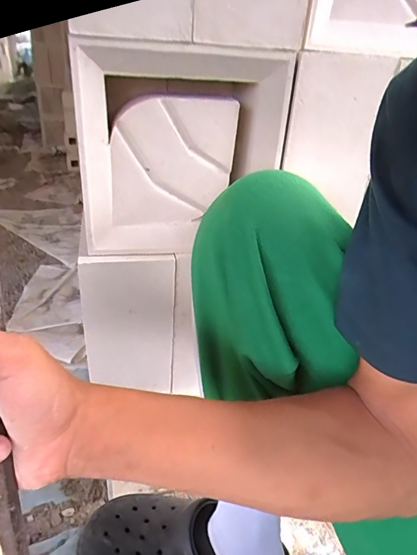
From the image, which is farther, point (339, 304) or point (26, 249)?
point (26, 249)

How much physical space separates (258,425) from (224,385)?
113 millimetres

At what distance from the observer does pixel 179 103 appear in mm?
386

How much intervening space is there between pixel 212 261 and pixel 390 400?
0.177 metres

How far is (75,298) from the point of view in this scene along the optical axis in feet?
3.454

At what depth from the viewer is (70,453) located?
234mm

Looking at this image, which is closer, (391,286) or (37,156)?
(391,286)

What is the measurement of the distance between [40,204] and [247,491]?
1.544m

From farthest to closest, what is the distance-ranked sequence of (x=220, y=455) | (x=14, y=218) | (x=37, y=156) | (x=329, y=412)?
1. (x=37, y=156)
2. (x=14, y=218)
3. (x=329, y=412)
4. (x=220, y=455)

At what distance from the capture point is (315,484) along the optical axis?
265 millimetres

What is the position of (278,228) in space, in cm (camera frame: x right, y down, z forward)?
(5.6, -3.9, 32.5)

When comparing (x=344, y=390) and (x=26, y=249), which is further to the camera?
(x=26, y=249)

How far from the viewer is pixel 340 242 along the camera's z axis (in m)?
0.330

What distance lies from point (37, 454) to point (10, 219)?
1.384 m

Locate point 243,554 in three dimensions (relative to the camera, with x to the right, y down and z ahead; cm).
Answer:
(4.0, 31.6, 46.1)

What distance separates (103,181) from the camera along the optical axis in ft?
1.345

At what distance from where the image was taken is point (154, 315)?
1.538 ft

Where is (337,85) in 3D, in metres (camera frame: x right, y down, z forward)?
(0.124, -0.186, 0.390)

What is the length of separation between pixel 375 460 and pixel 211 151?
0.311 m

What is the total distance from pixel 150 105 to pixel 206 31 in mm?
82

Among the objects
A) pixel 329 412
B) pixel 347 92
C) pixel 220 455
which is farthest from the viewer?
pixel 347 92

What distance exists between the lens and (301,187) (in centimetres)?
34.0

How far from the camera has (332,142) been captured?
1.358ft
